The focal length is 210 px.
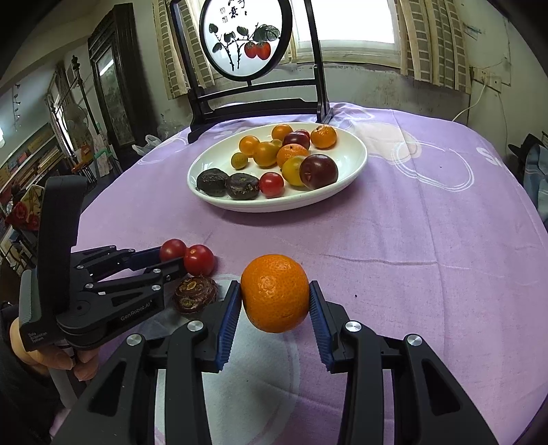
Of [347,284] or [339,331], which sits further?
[347,284]

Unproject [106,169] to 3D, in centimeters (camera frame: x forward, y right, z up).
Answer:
(137.4, -151.2, 56.9)

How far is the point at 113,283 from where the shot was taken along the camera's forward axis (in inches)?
4.71

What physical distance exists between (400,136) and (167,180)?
44.3 cm

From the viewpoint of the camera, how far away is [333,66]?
748 millimetres

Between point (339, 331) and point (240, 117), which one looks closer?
point (339, 331)

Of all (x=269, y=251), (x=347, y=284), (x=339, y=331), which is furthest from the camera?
(x=269, y=251)

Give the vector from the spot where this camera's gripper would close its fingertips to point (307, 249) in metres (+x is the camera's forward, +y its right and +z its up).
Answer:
(0.066, 0.029, 0.022)

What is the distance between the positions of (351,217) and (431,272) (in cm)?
10.2

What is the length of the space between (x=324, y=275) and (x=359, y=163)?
14.9 centimetres

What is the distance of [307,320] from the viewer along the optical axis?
0.486 ft

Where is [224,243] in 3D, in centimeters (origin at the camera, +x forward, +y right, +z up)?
(21.8, -5.3, -1.0)

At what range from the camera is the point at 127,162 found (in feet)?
4.717

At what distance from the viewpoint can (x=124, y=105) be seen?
102.4 cm

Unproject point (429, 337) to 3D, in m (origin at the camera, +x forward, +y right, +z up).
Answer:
(0.113, 0.116, -0.079)

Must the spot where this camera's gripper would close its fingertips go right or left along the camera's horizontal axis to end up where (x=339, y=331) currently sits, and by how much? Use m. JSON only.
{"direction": "right", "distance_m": 0.025}

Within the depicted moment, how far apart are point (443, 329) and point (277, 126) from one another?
1.209 ft

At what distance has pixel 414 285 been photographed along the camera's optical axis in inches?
5.77

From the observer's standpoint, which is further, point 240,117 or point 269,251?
point 240,117

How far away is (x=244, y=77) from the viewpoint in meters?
0.399

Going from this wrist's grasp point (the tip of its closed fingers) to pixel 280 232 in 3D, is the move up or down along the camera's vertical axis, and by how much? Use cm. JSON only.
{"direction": "up", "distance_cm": 3.8}

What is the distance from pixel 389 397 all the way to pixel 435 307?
8.1 cm

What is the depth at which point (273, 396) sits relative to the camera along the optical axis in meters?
0.111

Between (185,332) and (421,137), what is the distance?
1.505ft

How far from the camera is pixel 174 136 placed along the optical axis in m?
0.539

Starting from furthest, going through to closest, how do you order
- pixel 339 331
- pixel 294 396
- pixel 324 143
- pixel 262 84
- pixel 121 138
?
pixel 121 138 → pixel 262 84 → pixel 324 143 → pixel 294 396 → pixel 339 331

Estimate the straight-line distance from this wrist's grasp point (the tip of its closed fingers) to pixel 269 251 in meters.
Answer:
0.075
